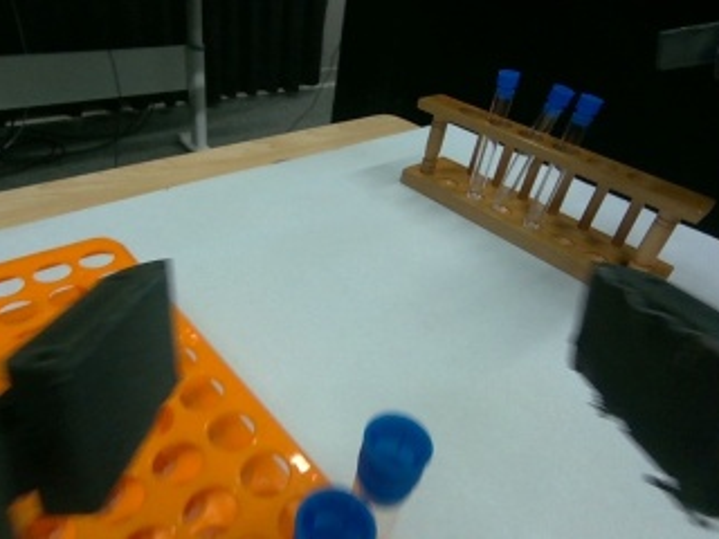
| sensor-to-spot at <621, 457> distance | 267 mm |
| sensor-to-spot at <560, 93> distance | 377 mm |
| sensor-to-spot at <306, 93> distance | 2630 mm |
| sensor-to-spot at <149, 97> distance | 2081 mm |
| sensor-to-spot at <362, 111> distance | 1540 mm |
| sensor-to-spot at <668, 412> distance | 72 mm |
